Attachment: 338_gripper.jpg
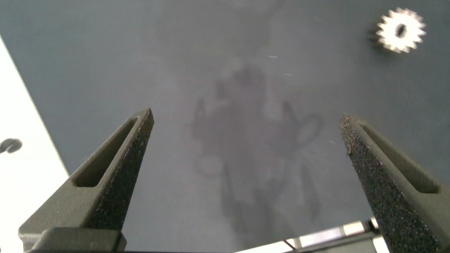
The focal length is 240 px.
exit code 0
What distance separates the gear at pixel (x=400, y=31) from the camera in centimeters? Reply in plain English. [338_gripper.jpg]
About 26.2 cm from the camera.
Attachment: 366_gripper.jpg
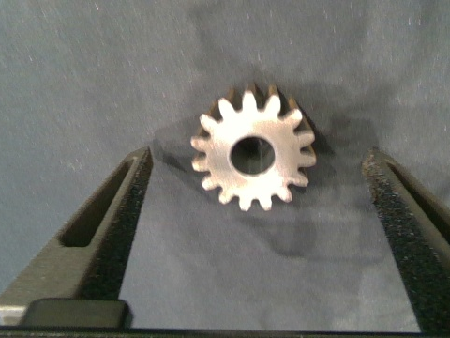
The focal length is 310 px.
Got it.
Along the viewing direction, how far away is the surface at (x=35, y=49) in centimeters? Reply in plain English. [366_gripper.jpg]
I'd say 11.8 cm.
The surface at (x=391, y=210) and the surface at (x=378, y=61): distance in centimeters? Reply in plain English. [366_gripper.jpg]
The distance is about 5.4 cm.
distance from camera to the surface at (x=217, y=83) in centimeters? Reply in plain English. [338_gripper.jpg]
About 30.2 cm.
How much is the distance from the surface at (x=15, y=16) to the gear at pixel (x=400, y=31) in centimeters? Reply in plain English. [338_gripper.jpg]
That's roughly 45.1 cm.
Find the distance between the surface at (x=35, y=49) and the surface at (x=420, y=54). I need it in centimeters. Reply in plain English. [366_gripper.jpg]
About 14.3 cm.
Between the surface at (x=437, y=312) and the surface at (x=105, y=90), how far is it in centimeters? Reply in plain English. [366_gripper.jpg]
I'd say 13.1 cm.
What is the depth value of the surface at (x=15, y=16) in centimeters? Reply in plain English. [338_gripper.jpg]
Roughly 29.5 cm from the viewpoint.
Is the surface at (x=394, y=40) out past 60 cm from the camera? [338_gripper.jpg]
No.
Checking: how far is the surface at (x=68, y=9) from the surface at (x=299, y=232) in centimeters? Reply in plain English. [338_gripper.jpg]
The distance is about 41.9 cm.
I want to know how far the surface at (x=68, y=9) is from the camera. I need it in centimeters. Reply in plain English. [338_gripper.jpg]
Approximately 28.9 cm.
